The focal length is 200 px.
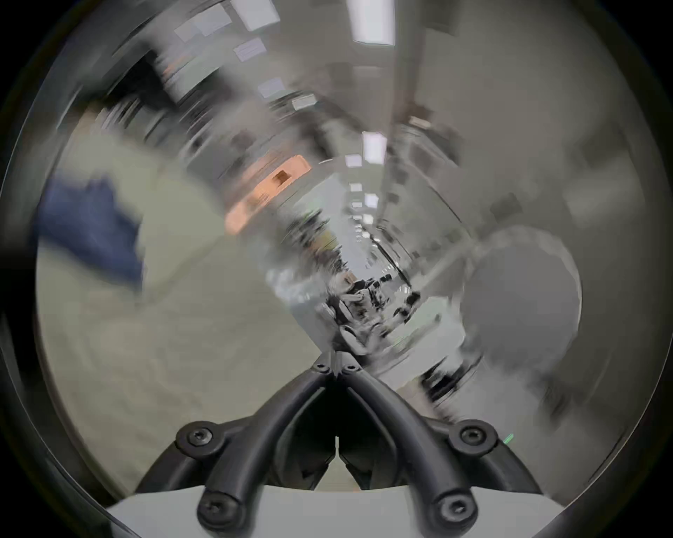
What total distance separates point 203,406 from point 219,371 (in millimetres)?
128

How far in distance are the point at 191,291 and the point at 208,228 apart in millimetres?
442

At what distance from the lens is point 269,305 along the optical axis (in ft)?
3.324

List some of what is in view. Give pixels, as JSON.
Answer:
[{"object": "pale green sheet", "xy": [147, 328]}, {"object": "blurred dark blue garment", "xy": [90, 229]}]

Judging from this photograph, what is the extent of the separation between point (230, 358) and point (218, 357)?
0.052 m

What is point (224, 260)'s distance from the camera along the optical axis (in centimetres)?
81.5

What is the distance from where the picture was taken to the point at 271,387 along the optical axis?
1.970 feet

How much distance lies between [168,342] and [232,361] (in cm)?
22.3

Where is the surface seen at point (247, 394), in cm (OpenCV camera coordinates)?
(-26.5, 37.0, 47.7)

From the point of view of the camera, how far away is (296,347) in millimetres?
1018

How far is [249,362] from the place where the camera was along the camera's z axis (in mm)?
582

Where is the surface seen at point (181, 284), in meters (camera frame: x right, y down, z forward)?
(-0.461, 0.045, 0.473)

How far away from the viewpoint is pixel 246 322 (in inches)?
28.20

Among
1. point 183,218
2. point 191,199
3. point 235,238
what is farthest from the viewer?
point 235,238

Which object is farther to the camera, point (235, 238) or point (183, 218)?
point (235, 238)

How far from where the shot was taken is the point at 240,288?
0.826 meters

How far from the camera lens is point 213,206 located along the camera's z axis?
3.297 feet

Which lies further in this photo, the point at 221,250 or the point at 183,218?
the point at 221,250
